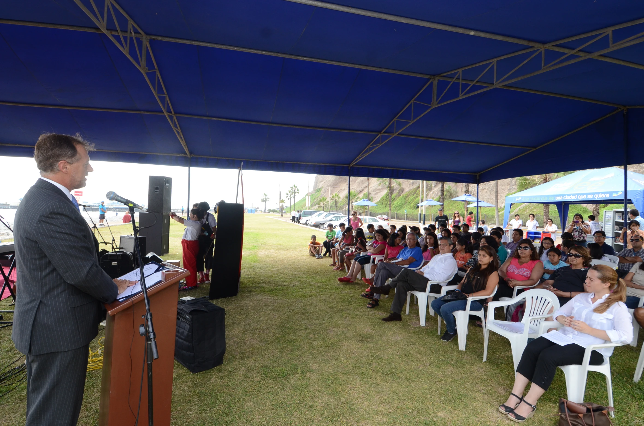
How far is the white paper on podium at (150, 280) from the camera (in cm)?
175.4
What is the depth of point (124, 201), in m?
1.653
